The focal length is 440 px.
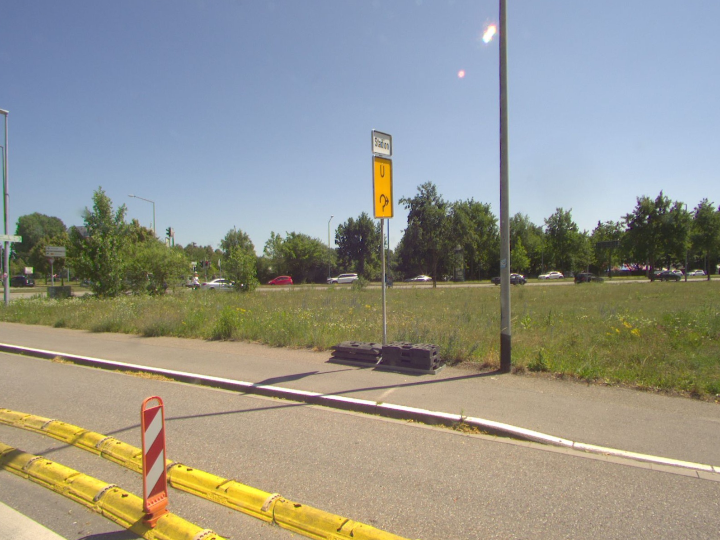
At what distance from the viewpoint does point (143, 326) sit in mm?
10692

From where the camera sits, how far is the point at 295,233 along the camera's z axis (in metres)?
67.3

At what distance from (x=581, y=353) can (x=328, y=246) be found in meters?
69.7

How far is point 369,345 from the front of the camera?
7.26 meters

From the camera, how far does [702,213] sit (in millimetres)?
57167

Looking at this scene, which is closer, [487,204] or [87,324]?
[87,324]

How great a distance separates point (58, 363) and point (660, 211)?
211 ft

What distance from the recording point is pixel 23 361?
8377 millimetres

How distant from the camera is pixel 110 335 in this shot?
1087cm

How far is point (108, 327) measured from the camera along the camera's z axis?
11.8 m

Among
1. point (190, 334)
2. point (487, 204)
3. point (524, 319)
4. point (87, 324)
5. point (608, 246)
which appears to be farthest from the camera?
point (608, 246)

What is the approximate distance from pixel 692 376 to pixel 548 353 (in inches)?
69.6

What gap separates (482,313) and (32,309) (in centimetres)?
1645

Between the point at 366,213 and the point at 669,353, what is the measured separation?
6434 cm

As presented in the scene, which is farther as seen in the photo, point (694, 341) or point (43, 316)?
point (43, 316)

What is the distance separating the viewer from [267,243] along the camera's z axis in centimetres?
7009

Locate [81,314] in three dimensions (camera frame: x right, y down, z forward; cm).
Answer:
(-876, 133, 1385)

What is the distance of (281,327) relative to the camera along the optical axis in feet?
31.6

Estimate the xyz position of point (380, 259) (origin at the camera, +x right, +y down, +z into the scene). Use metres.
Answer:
(3.29, -1.59, 72.39)

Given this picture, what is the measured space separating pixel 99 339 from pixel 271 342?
14.7 feet

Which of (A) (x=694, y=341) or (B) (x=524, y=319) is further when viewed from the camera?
(B) (x=524, y=319)

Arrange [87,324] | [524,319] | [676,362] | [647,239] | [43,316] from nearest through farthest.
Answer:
[676,362]
[524,319]
[87,324]
[43,316]
[647,239]

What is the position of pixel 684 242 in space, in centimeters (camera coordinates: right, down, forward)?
(3937, -314, 5417)
